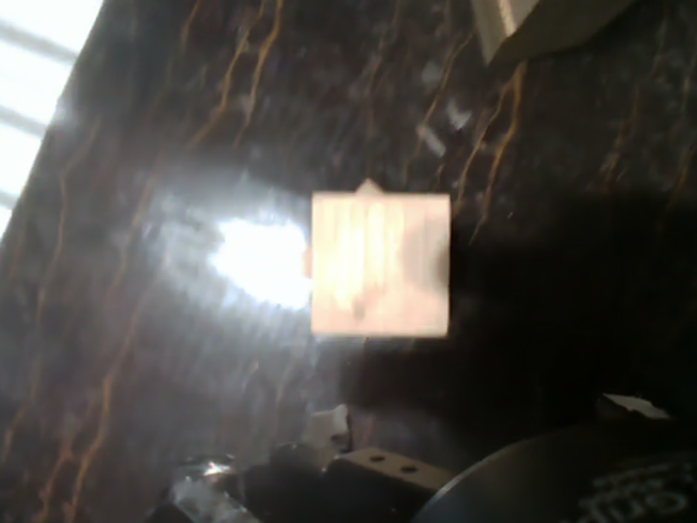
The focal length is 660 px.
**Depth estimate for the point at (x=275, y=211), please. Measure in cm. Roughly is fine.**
38 centimeters

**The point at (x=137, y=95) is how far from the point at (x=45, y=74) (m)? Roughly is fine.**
0.05 meters

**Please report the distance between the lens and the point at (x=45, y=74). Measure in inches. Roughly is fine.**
15 inches

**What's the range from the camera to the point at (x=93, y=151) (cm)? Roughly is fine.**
38 centimeters

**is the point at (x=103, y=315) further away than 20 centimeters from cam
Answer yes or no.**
yes

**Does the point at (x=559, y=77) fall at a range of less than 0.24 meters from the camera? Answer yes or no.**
no

